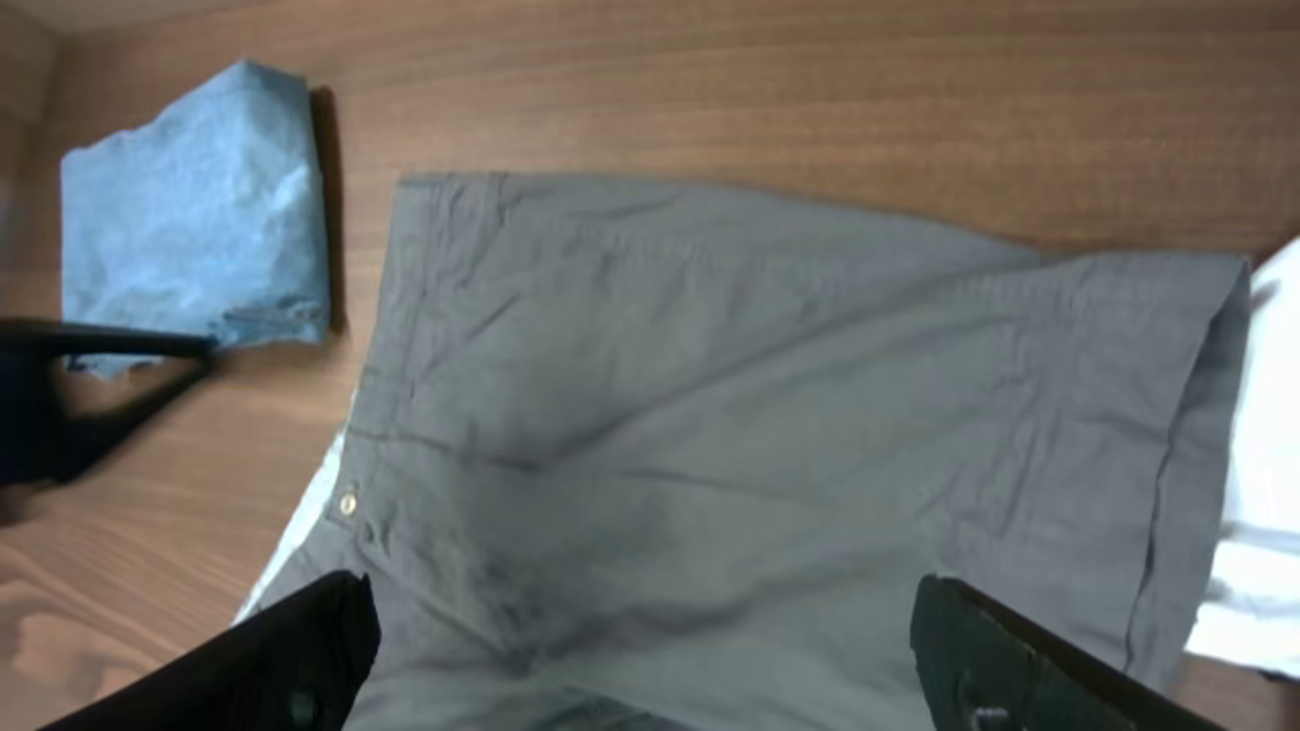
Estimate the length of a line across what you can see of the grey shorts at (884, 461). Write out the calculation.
True size: about 51.5 cm
Endpoints: (345, 449), (1223, 470)
Size in pixels = sqrt((1223 - 345)^2 + (470 - 449)^2) = 878 px
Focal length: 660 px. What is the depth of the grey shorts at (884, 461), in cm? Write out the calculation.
Depth = focal length * true size / size in pixels = 660 * 51.5 / 878 = 38.7 cm
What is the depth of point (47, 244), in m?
0.677
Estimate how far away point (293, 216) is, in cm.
50.6
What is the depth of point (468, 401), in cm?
45.6
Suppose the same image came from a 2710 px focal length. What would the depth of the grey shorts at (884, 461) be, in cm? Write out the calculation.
Depth = focal length * true size / size in pixels = 2710 * 51.5 / 878 = 159.0 cm
